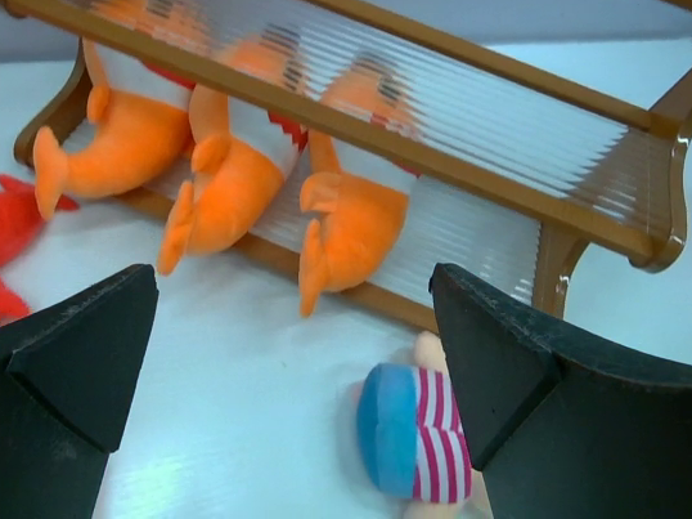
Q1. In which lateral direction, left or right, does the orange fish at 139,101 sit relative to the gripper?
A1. Left

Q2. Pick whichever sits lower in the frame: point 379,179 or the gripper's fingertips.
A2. The gripper's fingertips

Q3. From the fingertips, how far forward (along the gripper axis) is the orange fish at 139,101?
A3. Approximately 25.3cm

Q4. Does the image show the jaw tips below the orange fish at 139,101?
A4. Yes

